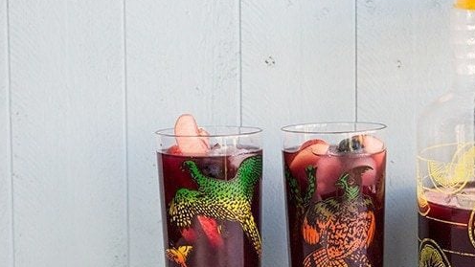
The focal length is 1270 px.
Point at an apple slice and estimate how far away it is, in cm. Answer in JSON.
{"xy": [191, 136], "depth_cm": 84.1}
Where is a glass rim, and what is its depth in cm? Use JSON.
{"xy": [214, 131], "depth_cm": 91.1}
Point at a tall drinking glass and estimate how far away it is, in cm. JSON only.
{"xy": [212, 235], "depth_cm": 84.1}
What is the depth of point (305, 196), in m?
0.845
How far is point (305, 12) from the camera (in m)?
0.945
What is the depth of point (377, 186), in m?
0.851
